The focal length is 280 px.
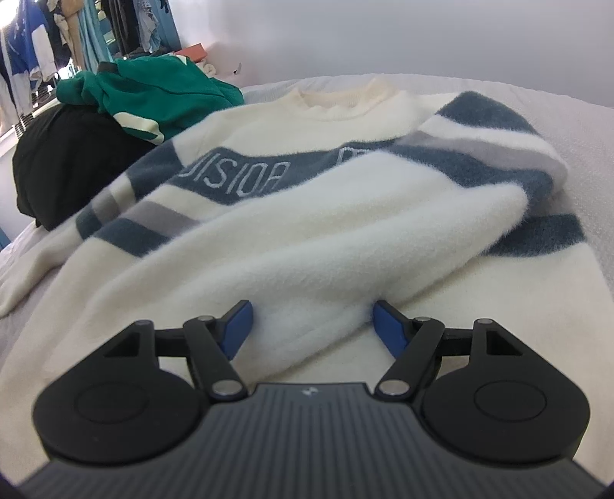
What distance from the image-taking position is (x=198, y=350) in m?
0.07

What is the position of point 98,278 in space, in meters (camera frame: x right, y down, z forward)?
(-0.194, 0.038, 0.204)

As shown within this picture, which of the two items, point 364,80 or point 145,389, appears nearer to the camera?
point 145,389

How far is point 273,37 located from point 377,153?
5.861 ft

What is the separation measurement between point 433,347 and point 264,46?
2.00 metres

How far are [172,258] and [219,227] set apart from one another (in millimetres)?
39

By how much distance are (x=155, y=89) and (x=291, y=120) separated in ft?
0.88

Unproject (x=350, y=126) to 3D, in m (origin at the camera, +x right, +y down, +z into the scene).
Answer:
(0.051, -0.143, 0.342)

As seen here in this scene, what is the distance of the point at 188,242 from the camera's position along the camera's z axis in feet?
0.57

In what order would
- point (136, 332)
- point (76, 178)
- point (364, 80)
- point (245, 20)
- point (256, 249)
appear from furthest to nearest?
point (245, 20), point (364, 80), point (76, 178), point (256, 249), point (136, 332)

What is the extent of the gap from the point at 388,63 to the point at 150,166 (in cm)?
152.6

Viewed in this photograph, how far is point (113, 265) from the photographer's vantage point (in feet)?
0.71

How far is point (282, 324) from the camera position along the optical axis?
14.1 centimetres

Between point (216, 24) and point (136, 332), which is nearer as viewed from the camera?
point (136, 332)

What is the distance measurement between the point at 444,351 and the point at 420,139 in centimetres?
20.9

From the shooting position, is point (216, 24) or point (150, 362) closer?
point (150, 362)

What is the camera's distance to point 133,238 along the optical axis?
0.23 m

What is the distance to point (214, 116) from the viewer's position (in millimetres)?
405

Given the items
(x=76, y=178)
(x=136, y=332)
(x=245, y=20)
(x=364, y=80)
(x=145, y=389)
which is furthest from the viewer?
(x=245, y=20)

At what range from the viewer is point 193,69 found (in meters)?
0.51

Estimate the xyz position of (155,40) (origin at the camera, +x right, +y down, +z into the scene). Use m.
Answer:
(-0.990, -1.259, 1.279)

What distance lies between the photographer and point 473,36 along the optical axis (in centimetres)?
102.8

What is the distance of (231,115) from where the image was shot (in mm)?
411
